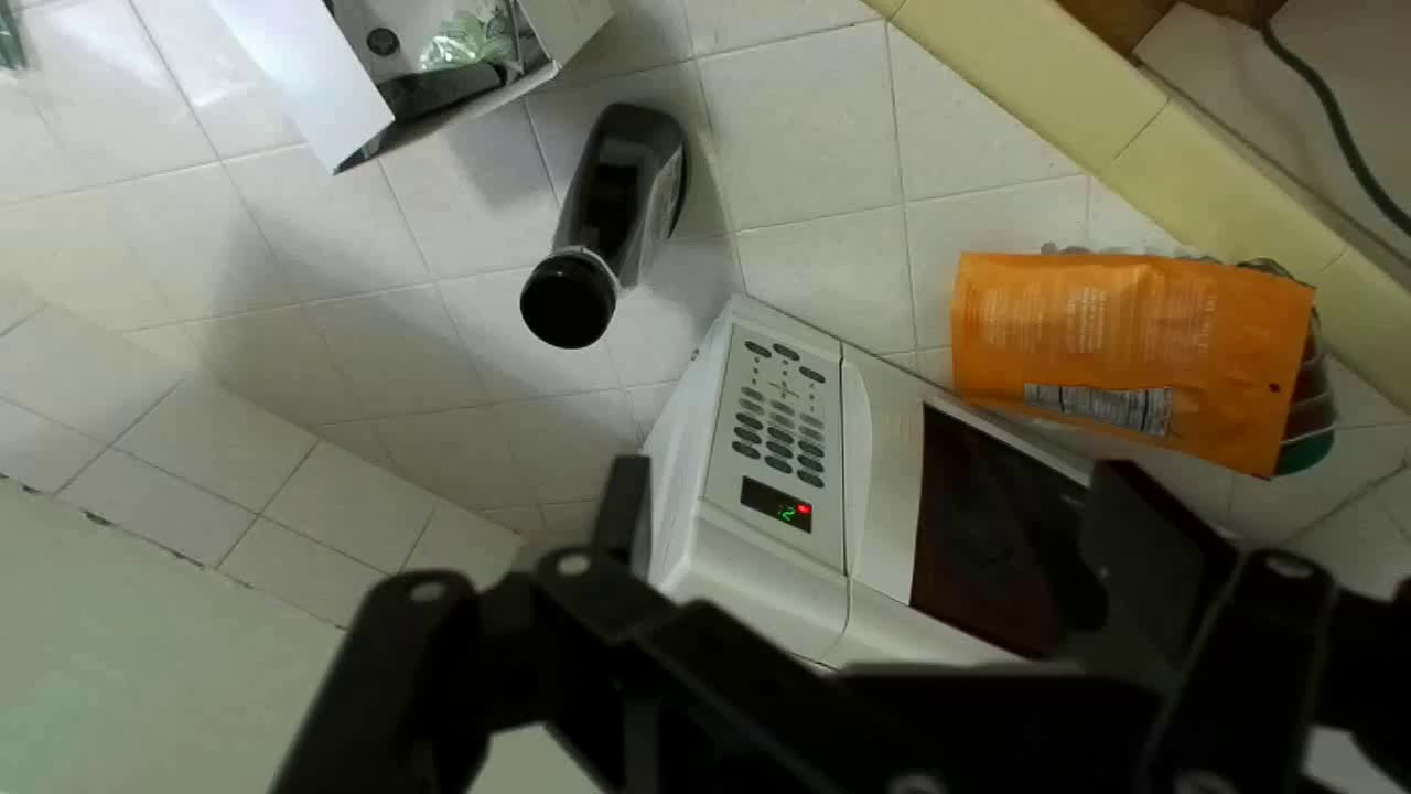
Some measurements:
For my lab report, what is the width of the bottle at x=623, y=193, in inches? 2.0 in
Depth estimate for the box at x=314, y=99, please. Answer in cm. 36.9 cm
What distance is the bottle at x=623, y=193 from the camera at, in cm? 41.0 cm
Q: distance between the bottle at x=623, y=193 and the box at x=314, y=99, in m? 0.146 m
